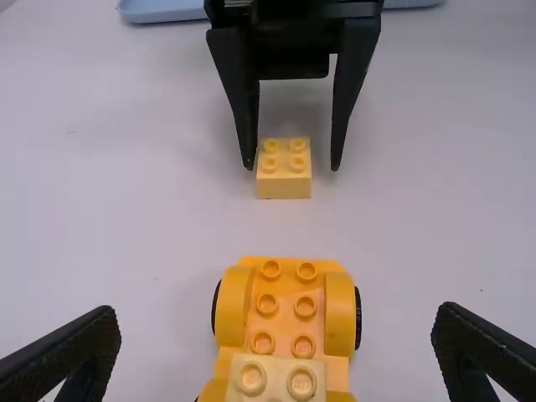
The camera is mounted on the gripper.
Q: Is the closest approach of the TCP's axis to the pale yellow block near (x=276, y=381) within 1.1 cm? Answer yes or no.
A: No.
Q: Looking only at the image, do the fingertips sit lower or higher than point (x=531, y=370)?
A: Higher.
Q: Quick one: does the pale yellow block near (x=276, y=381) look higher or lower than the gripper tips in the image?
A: Lower.
